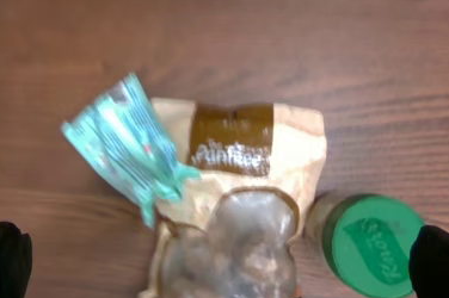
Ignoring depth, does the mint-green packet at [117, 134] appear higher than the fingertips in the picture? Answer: Yes.
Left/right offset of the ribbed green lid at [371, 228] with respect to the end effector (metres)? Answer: Roughly 0.11 metres right for the ribbed green lid at [371, 228].
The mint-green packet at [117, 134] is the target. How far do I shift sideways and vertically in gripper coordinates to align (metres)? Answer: The alignment correction needed for the mint-green packet at [117, 134] in gripper coordinates is 0.07 metres left and 0.08 metres down.
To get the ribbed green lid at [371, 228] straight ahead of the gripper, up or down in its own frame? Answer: In the gripper's own frame, pointing straight at the ribbed green lid at [371, 228] requires the gripper to move down.
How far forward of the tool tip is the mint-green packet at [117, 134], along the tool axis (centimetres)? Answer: About 20 centimetres.
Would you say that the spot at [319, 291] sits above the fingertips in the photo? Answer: No.
